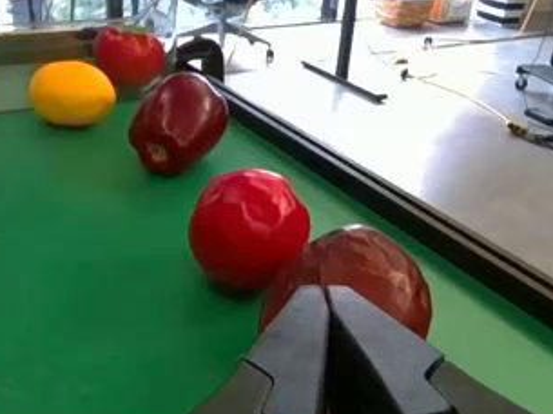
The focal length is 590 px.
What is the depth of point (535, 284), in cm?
35.4
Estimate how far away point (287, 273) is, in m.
0.27
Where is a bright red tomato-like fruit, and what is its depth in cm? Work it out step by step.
Position in the image: (127, 48)
Edges: (95, 57), (164, 57)
Size in pixels = 164 - 95 = 69 px
Real size ≈ 6.8 cm
Depth = focal length · real size / size in pixels = 590 · 6.8 / 69 = 58.1 cm
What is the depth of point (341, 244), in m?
0.26
